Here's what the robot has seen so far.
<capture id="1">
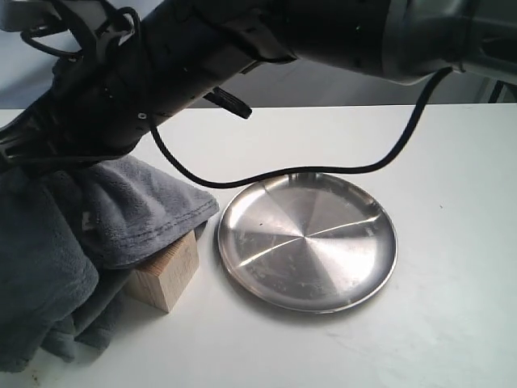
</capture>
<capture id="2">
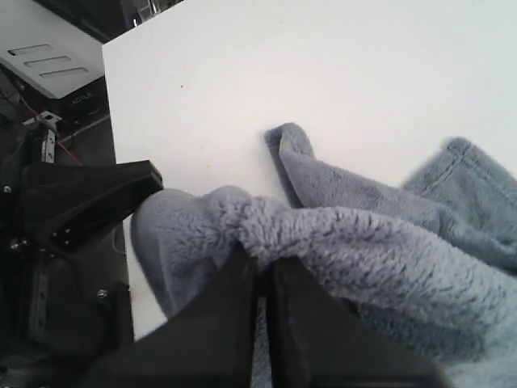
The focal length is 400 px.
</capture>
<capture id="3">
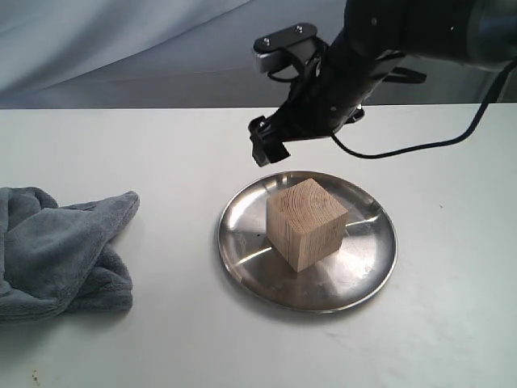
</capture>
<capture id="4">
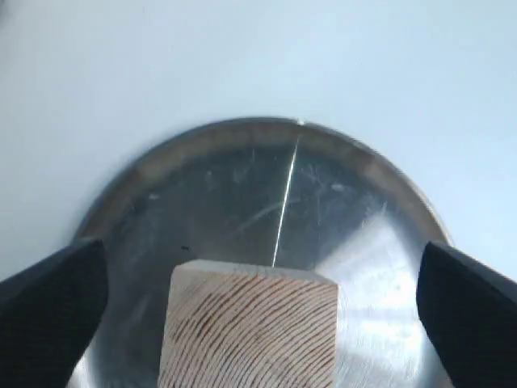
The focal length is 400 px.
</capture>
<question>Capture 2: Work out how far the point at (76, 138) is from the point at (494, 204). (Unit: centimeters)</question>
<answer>208.8 centimetres</answer>
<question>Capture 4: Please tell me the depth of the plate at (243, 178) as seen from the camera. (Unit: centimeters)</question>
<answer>27.5 centimetres</answer>
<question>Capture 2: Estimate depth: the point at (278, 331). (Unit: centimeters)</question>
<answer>7.7 centimetres</answer>
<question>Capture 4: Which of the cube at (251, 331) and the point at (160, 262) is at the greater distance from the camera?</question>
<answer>The point at (160, 262)</answer>
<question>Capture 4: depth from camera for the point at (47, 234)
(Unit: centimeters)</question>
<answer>26.8 centimetres</answer>
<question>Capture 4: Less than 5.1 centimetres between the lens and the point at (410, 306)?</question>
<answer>No</answer>
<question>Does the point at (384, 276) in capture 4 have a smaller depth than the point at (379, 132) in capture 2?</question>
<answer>Yes</answer>
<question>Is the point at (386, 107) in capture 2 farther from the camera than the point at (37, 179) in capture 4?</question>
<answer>Yes</answer>
